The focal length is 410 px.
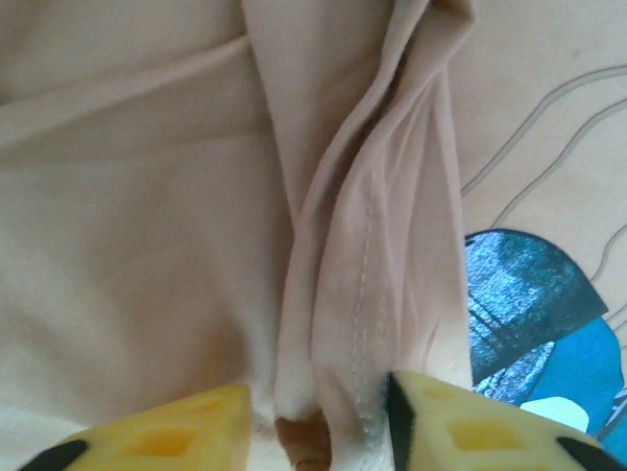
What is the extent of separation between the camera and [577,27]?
94mm

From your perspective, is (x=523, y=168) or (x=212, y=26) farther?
(x=523, y=168)

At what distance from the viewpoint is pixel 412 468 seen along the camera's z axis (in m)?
0.069

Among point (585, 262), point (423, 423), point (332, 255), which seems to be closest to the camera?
point (423, 423)

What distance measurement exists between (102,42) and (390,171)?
0.062 m

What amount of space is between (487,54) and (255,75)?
52 millimetres

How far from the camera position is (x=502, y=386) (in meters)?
0.137

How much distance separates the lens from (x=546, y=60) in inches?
3.75

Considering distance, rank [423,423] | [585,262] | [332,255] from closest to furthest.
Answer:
[423,423], [332,255], [585,262]

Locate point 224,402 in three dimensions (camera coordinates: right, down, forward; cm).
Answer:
(-1.7, 3.2, 7.8)

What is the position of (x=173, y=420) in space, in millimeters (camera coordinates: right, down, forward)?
(-24, 32, 70)

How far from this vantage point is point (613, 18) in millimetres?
96

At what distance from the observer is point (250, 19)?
7.6cm

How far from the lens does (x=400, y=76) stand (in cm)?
8.8

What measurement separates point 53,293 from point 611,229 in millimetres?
151

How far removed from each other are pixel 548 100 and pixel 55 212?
0.114 metres

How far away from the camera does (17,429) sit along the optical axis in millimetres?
95

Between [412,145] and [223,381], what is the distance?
0.073m

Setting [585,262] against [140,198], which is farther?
[585,262]

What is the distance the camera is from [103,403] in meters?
0.096

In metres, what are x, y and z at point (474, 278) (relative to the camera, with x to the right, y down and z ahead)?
(0.045, 0.012, 0.115)

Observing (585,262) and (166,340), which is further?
(585,262)

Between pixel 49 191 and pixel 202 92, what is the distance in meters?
0.036
